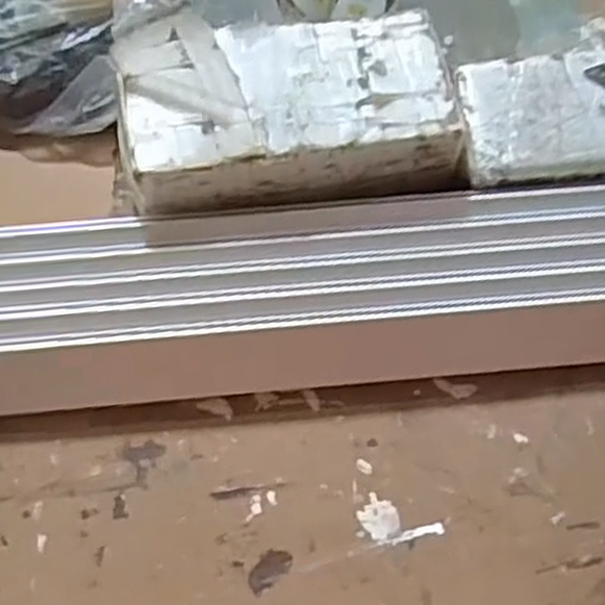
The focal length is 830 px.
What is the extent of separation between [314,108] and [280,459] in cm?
23.4

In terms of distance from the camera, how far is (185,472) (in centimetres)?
55.0

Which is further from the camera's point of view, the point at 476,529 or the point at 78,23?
the point at 78,23

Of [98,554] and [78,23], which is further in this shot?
[78,23]

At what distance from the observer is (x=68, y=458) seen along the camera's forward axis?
0.547m

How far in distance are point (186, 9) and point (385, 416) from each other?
295mm

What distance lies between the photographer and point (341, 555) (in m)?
0.533

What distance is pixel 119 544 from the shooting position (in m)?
0.531

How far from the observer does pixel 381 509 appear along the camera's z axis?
0.546 meters

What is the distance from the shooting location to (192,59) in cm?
53.4

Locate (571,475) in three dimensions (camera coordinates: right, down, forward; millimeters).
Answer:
(180, 116, 561)

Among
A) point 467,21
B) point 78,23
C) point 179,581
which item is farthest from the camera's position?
point 467,21

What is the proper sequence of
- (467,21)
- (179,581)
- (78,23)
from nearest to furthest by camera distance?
(179,581)
(78,23)
(467,21)

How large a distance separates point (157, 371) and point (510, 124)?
1.024ft

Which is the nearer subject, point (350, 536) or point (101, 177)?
point (350, 536)

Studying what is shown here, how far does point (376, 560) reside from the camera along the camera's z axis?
0.533 meters

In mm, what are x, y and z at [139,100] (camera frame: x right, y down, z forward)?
(-108, -134, 548)

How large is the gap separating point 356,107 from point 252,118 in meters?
0.069

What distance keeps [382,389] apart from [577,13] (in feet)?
1.205

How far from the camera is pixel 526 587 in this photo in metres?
0.531

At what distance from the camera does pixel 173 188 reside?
0.545m

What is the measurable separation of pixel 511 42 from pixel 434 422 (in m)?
0.325

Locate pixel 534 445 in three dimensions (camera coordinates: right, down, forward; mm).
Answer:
(157, 97, 567)
